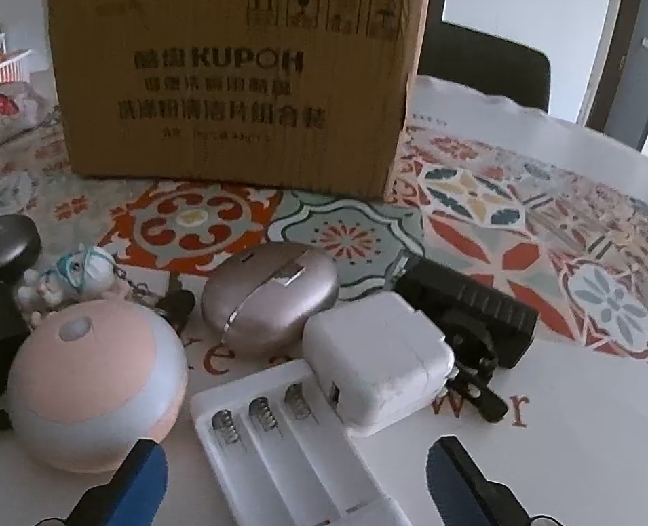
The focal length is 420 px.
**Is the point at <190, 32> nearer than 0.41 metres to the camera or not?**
yes

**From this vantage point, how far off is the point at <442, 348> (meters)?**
0.142 metres

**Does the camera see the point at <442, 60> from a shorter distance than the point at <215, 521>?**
no

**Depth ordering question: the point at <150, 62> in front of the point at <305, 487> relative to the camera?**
no

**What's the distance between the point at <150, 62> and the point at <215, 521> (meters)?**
0.240 metres

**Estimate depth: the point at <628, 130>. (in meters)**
2.607 metres

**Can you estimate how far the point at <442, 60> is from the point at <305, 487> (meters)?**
0.875 metres

